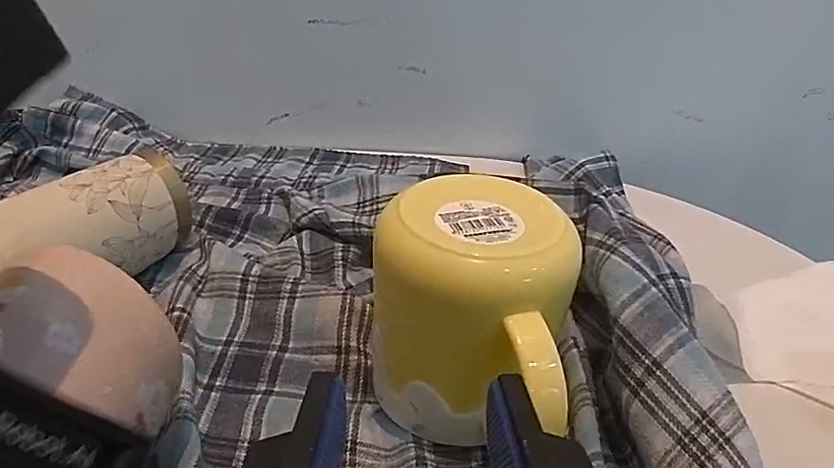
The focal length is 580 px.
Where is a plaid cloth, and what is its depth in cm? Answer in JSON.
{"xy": [265, 293], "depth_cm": 30.6}
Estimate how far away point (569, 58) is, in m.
0.45
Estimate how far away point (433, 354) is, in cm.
21.6
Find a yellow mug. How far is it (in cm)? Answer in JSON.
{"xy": [475, 259], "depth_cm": 20.2}
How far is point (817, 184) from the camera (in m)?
0.48
